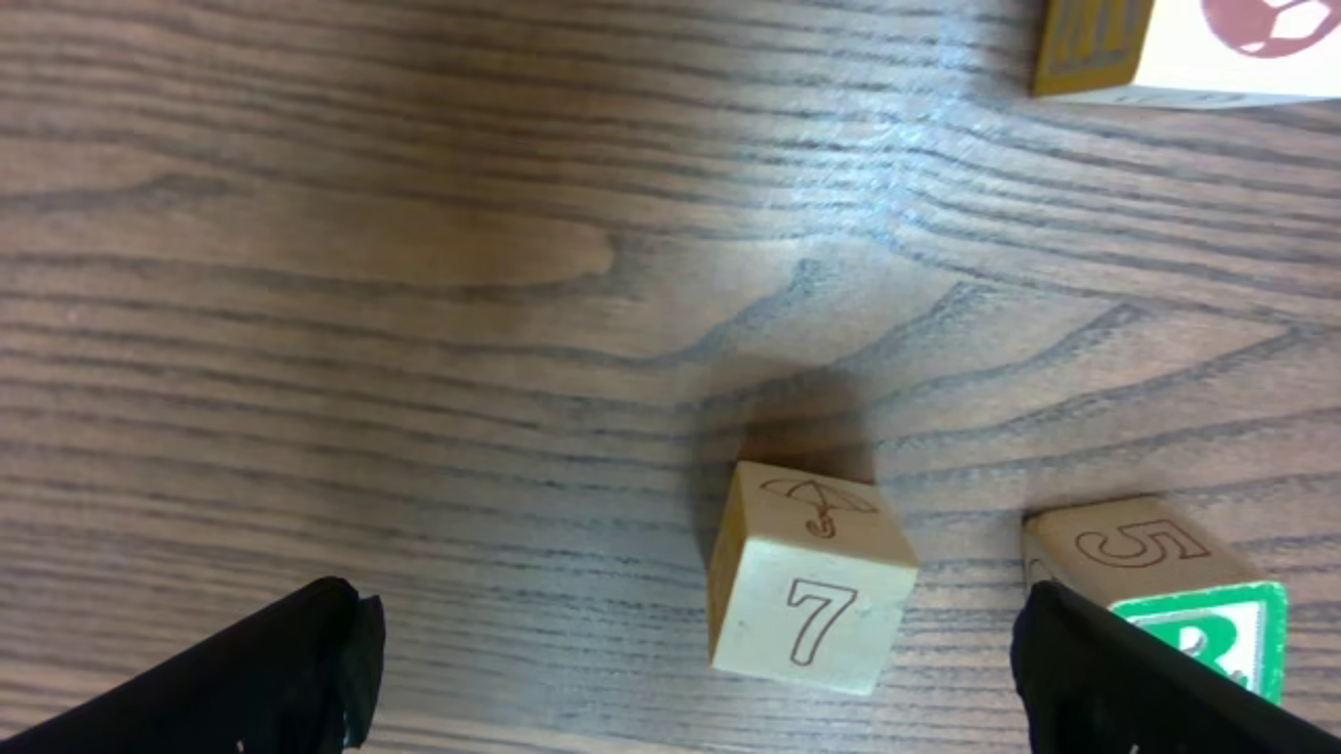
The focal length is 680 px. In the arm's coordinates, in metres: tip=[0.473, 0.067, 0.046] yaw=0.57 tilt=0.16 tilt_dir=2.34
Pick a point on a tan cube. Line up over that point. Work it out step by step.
Tan cube: pixel (816, 577)
Where the gripper would land: (675, 472)
Error right in the image ≈ 0.024 m
Error up in the image ≈ -0.005 m
Image right, in the arm's axes = (cos(yaw), sin(yaw)) = (cos(0.57), sin(0.57)) = (0.842, 0.540)
Image up, in the arm's axes = (-sin(yaw), cos(yaw)) = (-0.540, 0.842)
Move = error right × image right + error up × image up = 0.024 × (0.842, 0.540) + (-0.005) × (-0.540, 0.842) = (0.023, 0.009) m
Target = tip + move = (0.473, 0.067) + (0.023, 0.009) = (0.496, 0.076) m
Length of the move = √(0.023² + 0.009²) = 0.025 m
Lined up to begin with (within 0.02 m)? 0.025 ≥ 0.02, so no
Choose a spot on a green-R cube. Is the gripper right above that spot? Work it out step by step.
Green-R cube: pixel (1168, 593)
Where the gripper would land: (675, 472)
Error right in the image ≈ 0.084 m
Error up in the image ≈ -0.008 m
Image right, in the arm's axes = (cos(yaw), sin(yaw)) = (cos(0.57), sin(0.57)) = (0.842, 0.540)
Image up, in the arm's axes = (-sin(yaw), cos(yaw)) = (-0.540, 0.842)
Move = error right × image right + error up × image up = 0.084 × (0.842, 0.540) + (-0.008) × (-0.540, 0.842) = (0.075, 0.039) m
Target = tip + move = (0.473, 0.067) + (0.075, 0.039) = (0.548, 0.106) m
Length of the move = √(0.075² + 0.039²) = 0.085 m
Lined up (within 0.02 m)? 0.085 ≥ 0.02, so no
